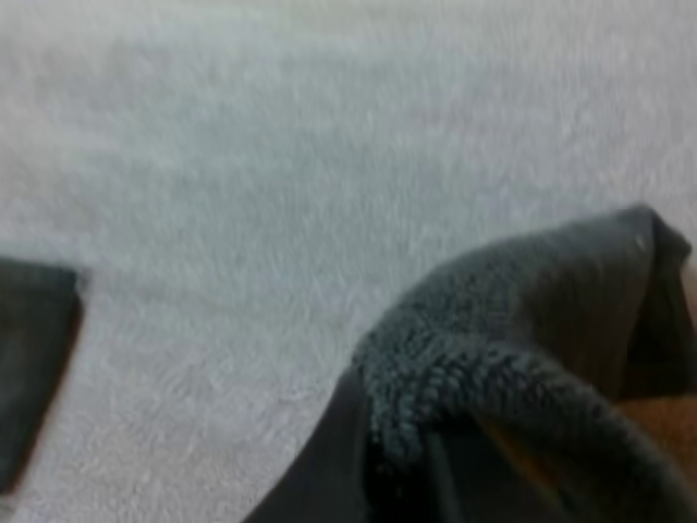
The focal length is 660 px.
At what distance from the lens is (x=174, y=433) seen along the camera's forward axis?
311 mm

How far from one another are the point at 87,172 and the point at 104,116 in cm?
4.4

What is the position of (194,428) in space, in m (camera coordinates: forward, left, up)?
(0.310, 0.075, -0.073)

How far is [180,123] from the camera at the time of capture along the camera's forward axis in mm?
406

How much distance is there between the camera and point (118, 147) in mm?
411

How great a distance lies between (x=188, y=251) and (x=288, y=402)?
0.358ft

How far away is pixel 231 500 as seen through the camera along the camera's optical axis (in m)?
0.290

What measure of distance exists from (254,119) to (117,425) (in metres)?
0.186

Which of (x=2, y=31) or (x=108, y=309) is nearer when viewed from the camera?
(x=108, y=309)

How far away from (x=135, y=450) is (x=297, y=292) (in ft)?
0.347

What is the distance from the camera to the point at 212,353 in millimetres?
324

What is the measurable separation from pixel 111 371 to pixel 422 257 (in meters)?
0.166

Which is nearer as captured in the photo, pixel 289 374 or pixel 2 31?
pixel 289 374

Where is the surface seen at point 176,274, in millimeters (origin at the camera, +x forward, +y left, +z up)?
(352, 95, -1)

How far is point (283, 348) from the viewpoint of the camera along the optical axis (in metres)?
0.314

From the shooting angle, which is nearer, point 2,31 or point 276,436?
point 276,436

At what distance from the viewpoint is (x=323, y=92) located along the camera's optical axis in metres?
0.386

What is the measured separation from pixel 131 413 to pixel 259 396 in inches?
2.65

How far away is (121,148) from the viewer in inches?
16.13

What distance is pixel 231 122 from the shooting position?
1.294 ft

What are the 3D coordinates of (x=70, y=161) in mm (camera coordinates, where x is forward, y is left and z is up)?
(417, 179, 69)
